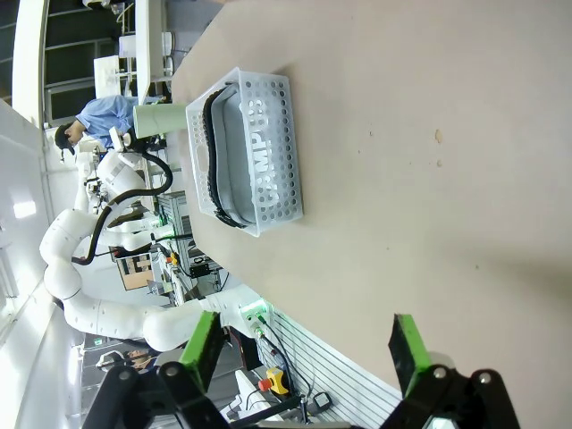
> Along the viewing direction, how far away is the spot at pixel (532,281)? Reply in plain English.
I'd estimate 0.183m.
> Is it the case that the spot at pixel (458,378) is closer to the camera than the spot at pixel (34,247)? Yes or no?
Yes
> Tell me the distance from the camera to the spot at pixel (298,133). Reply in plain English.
I'd say 0.409m.
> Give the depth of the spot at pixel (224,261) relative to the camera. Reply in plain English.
Estimated at 0.829m.
